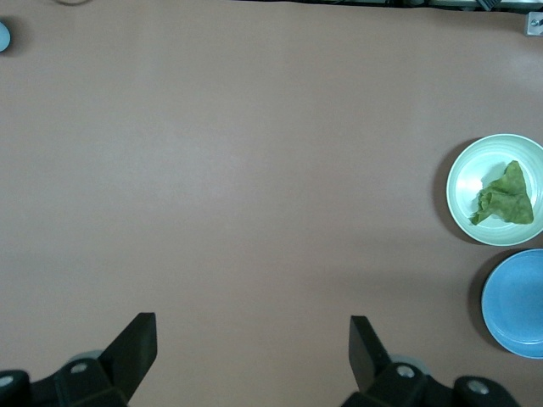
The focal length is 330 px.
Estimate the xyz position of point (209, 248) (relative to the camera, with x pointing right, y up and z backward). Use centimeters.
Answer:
(-12.2, -7.8, -61.8)

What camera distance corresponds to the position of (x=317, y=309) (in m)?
0.615

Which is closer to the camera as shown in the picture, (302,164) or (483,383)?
(483,383)

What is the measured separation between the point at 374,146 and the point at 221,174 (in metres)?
0.286

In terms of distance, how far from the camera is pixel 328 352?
61.6 centimetres

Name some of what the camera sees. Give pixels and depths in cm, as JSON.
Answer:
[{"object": "lettuce", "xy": [507, 195], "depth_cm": 57.9}, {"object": "mint plate", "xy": [474, 161], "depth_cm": 58.7}]

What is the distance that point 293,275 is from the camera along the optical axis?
61.4 centimetres

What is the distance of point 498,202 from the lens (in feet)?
1.895

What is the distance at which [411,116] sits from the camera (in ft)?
1.966

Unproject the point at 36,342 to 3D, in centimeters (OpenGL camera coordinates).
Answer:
(-46.4, -26.5, -63.5)

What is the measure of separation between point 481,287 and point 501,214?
0.457 feet

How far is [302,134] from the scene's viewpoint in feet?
1.989

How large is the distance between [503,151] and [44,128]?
85.2 centimetres

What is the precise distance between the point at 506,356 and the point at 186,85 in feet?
2.562

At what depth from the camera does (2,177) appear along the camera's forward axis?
24.71 inches

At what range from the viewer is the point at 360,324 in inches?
5.47

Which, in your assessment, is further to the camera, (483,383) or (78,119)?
(78,119)

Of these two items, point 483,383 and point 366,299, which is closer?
point 483,383
